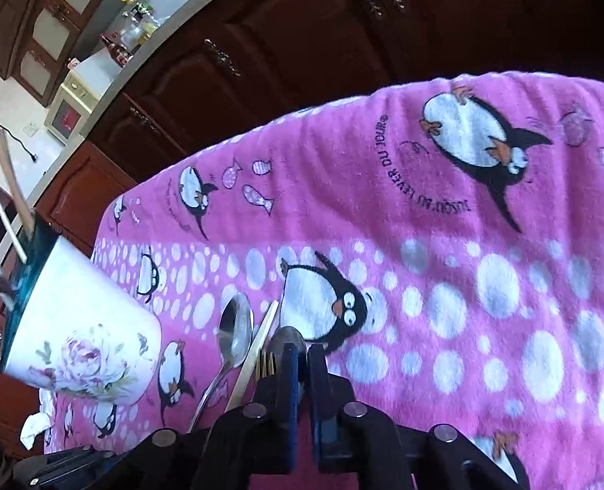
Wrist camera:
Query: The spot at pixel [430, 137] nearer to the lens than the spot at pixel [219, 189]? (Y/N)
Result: Y
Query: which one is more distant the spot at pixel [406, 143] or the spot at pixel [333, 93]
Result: Looks like the spot at pixel [333, 93].
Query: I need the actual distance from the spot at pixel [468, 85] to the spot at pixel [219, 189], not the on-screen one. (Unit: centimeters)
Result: About 15.9 centimeters apart.
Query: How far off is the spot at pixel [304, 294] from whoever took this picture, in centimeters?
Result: Estimated at 14.3 centimeters.
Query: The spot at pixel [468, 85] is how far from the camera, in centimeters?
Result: It's 9.5 centimeters away.
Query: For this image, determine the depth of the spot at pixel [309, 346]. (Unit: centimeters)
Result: Estimated at 12.7 centimeters.
